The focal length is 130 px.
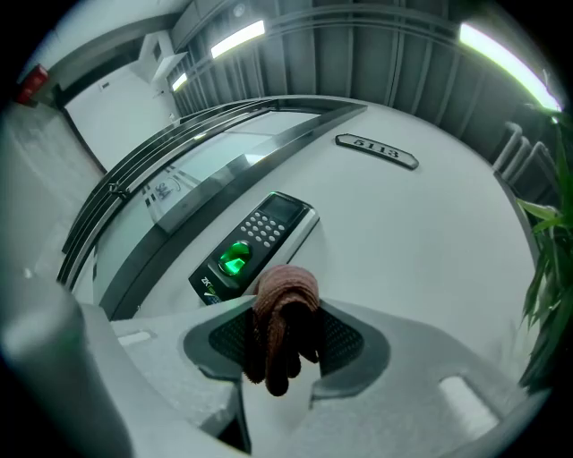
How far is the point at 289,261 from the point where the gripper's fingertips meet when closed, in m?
0.069

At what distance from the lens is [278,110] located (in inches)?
39.46

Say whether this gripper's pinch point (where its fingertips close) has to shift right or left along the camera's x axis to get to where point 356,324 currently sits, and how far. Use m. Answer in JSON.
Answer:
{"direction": "right", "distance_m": 0.043}

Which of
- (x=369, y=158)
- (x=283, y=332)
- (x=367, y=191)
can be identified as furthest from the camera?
(x=369, y=158)

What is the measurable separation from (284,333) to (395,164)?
1.423ft

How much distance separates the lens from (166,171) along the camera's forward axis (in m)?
0.566

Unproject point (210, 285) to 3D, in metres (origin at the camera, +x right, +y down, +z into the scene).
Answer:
(-0.085, 0.063, 0.132)

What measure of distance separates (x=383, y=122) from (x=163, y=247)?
100.2cm

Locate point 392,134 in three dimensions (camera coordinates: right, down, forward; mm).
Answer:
(444, -401, 418)

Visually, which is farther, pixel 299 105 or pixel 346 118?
pixel 299 105

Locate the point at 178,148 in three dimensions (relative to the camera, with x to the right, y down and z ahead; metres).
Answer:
(-0.651, -0.485, 0.606)

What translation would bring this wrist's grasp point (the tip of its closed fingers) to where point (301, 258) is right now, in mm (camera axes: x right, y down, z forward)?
(25, -13, 70)

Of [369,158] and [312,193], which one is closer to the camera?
[312,193]

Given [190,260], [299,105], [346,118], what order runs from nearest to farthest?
[190,260] < [346,118] < [299,105]

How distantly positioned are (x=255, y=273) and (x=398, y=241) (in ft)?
0.679

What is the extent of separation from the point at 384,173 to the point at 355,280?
0.266 m

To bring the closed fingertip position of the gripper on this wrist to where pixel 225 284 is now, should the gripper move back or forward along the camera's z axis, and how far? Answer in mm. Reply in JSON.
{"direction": "forward", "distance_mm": 25}

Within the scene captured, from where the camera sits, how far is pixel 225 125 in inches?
30.92

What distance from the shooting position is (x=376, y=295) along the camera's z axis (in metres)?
0.137

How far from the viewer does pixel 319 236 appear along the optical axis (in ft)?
0.631

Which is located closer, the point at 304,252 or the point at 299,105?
the point at 304,252

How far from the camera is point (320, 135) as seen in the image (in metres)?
0.398

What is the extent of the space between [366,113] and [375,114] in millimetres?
62

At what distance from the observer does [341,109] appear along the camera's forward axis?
562mm

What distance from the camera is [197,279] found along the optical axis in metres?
0.138

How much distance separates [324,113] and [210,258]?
46.79 inches

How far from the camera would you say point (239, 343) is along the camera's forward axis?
0.231 ft
